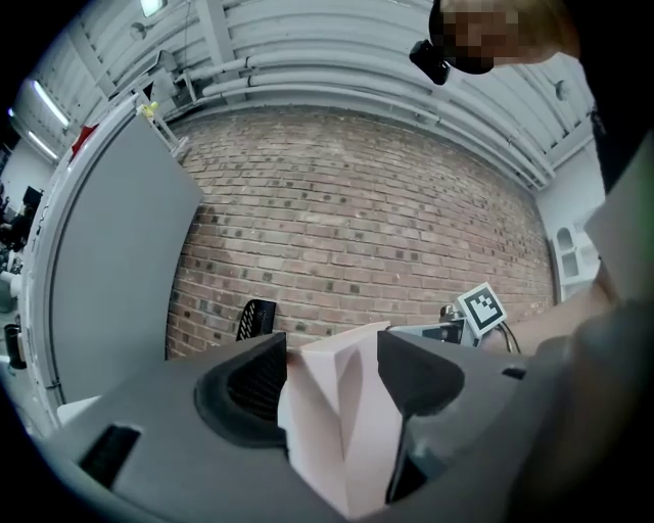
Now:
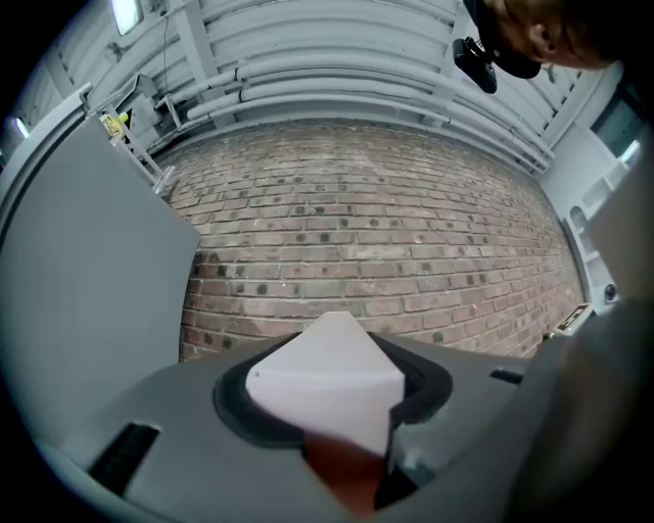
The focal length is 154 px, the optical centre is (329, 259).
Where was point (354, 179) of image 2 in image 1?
[323, 163]
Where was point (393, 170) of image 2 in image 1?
[361, 158]
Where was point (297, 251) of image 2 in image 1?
[266, 211]
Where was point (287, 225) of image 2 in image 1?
[264, 192]
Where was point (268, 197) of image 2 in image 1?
[255, 171]
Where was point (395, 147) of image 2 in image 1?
[373, 139]
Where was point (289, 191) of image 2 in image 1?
[272, 168]
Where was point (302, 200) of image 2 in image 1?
[279, 176]
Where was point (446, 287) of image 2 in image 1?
[372, 254]
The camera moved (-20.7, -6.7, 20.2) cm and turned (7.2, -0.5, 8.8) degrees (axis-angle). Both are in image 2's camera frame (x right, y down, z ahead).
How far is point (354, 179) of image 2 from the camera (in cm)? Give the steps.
Match in image 1: (323, 163)
Lens distortion: too large to triangulate
Estimated depth ≈ 63.0 cm
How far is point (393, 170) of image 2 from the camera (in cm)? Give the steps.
Match in image 1: (361, 158)
Lens distortion: too large to triangulate
Estimated depth ≈ 66.6 cm
